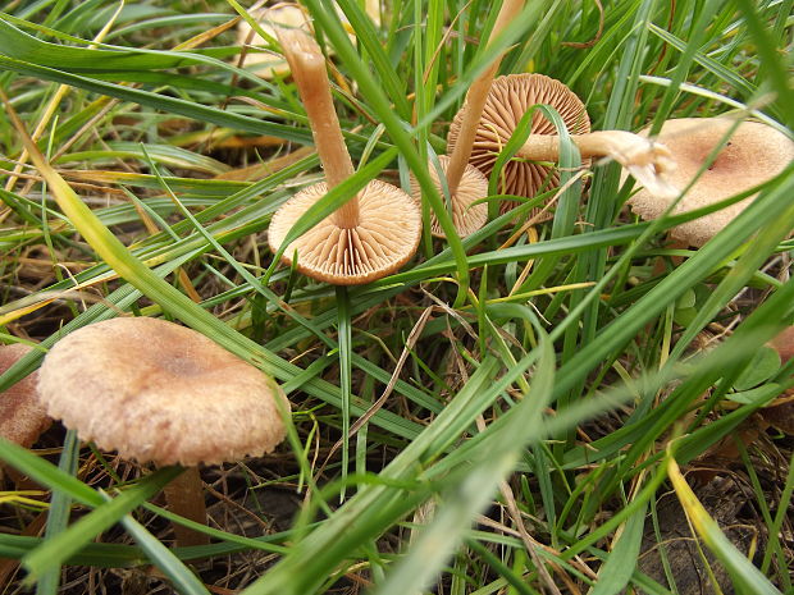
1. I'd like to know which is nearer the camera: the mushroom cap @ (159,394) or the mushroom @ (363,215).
mushroom cap
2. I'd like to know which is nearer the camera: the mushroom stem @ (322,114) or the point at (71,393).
point at (71,393)
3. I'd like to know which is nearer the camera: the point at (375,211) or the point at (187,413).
point at (187,413)
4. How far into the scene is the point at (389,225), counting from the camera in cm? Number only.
15.3
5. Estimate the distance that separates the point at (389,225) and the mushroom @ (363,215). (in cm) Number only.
0.6
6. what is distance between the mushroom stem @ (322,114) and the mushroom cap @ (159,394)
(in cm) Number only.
5.0
